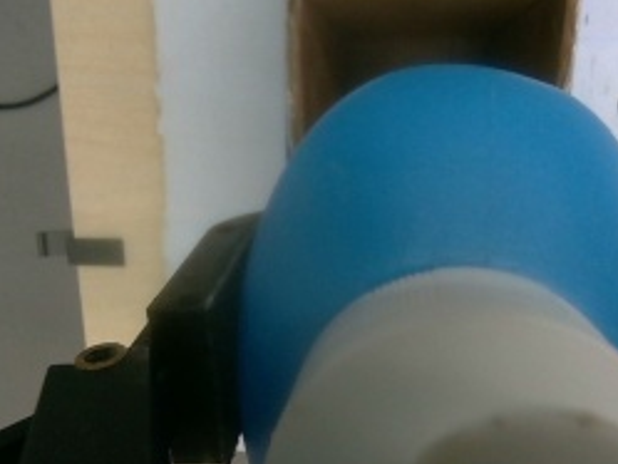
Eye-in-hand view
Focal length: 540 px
* **point-to-point distance point (65, 249)–point (502, 251) (cm):** 43.5
* **point (408, 224) depth estimate (cm):** 7.2
* **range to point (93, 410) (cm):** 6.6
* **farther from camera (point (502, 251) vs point (6, 370)):** point (6, 370)
* **depth to point (70, 179) (cm):** 42.3
* **Euclidean distance point (6, 370) to point (197, 155) (cm):** 112.7
* **depth at point (65, 249) (cm):** 44.7
